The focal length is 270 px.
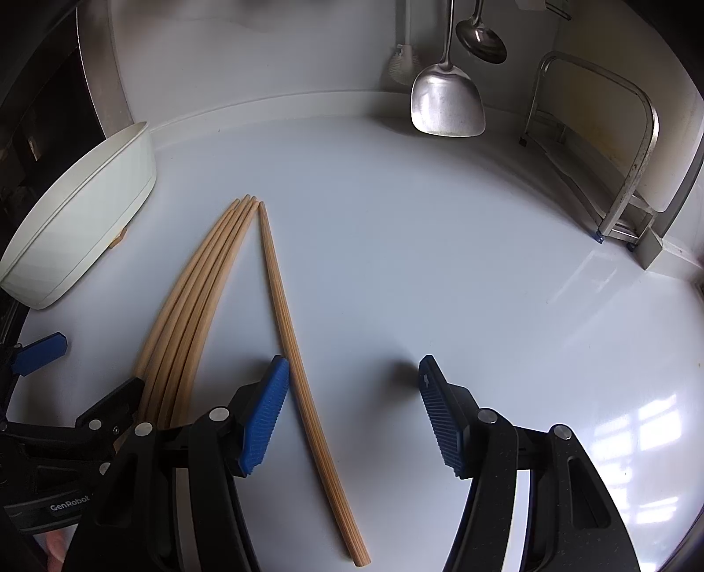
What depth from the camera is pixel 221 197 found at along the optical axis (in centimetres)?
21.3

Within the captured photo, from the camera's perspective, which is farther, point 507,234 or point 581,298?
point 507,234

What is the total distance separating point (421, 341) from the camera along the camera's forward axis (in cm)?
13.4

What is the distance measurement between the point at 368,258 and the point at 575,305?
0.495 ft

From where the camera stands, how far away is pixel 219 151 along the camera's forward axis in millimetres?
280

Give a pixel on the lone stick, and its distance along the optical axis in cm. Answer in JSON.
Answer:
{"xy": [299, 365], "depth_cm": 12.7}

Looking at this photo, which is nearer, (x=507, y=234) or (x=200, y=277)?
(x=200, y=277)

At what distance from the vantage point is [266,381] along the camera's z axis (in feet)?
0.320

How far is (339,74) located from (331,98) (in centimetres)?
4.0

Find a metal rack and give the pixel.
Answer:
(616, 149)

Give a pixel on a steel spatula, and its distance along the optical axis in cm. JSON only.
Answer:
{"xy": [447, 103], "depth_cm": 23.5}

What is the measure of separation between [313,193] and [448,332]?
15.1 centimetres

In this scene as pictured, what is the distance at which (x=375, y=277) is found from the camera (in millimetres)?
157

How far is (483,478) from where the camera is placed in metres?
0.051

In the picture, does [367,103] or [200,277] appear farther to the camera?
[367,103]

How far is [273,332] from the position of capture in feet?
0.455

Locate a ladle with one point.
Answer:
(482,39)

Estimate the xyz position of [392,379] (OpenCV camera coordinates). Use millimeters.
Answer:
(18, 38, 124)

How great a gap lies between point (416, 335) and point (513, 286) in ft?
0.253

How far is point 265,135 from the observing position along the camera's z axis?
0.295 meters

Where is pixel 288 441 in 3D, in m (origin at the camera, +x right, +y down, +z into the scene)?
(-0.029, 0.063, 0.108)
